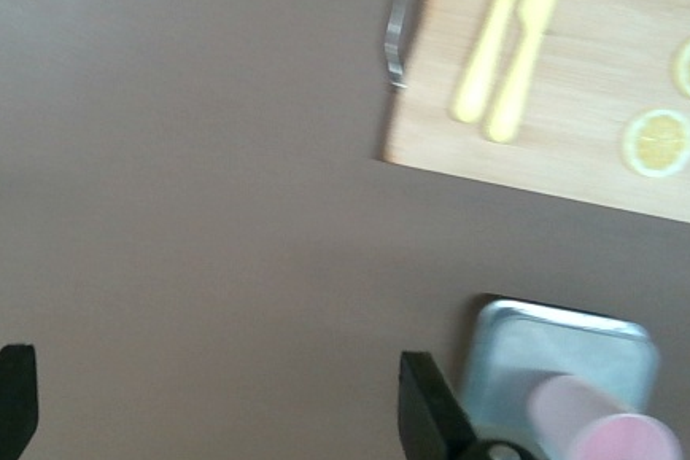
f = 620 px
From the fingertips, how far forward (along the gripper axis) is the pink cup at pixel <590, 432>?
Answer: approx. 257 mm
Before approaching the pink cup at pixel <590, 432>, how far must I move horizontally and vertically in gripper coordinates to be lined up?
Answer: 246 mm to the right, 160 mm down
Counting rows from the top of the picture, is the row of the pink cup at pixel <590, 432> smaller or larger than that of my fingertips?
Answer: larger
